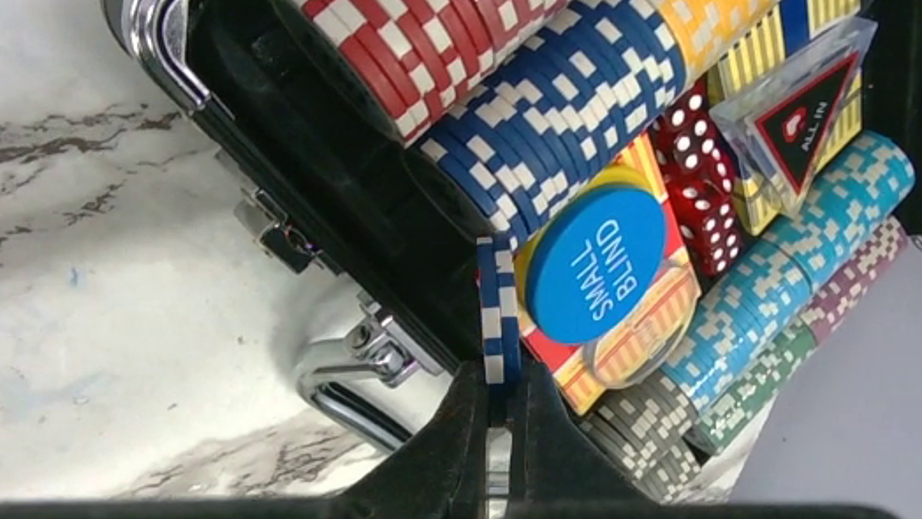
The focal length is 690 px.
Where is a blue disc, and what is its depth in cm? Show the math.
Location: (597, 257)
Edges: (541, 329), (649, 194)
Span in the image = √((649 - 541)² + (329 - 194)²) = 173 px
Real span ≈ 4.8 cm
Depth = focal length · real span / span in the image = 690 · 4.8 / 173 = 19.1 cm
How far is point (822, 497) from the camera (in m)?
0.473
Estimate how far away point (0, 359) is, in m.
0.147
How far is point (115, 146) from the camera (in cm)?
14.0
